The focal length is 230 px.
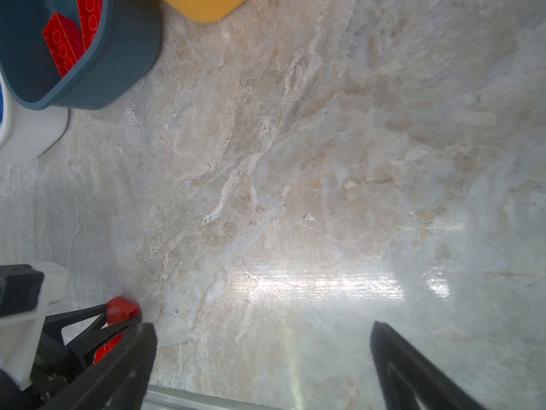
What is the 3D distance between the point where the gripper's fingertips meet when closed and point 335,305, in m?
0.13

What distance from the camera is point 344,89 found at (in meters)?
0.18

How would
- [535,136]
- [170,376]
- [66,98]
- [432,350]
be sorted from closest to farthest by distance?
[535,136] < [432,350] < [66,98] < [170,376]

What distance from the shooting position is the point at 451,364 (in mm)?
180

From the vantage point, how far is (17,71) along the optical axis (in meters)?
0.22

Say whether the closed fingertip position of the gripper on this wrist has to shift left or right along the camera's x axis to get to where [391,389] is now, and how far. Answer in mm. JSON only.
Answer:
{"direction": "right", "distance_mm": 47}

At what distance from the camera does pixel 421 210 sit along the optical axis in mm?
173

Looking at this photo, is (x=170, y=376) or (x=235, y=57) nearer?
(x=235, y=57)

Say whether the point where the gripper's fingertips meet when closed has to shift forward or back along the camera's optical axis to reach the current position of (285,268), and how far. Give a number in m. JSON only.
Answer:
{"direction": "forward", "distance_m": 0.121}

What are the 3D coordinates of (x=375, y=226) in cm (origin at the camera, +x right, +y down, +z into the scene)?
(8.0, 1.6, 18.5)

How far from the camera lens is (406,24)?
161 millimetres

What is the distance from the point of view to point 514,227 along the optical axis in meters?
0.16

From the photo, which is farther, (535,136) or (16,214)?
(16,214)

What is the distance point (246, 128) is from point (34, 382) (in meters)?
0.27

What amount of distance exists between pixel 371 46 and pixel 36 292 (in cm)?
32.5

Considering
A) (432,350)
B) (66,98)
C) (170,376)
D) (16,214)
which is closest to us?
(432,350)

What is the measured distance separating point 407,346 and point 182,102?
24.6cm

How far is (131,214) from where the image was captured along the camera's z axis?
10.68 inches

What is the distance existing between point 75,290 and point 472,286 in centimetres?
46.8

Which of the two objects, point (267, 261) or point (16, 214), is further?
point (16, 214)

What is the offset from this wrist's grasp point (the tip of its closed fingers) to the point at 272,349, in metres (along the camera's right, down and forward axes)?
(0.003, 0.086, 0.137)

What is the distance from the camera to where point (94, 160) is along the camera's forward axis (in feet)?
0.92

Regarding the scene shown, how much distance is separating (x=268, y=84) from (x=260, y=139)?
0.04 meters

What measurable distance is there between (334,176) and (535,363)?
179 mm

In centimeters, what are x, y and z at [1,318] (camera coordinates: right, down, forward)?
(-21.1, 8.3, 16.9)

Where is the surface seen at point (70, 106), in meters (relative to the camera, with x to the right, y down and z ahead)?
(-0.206, -0.094, 0.226)

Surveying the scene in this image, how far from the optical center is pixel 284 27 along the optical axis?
18.7 cm
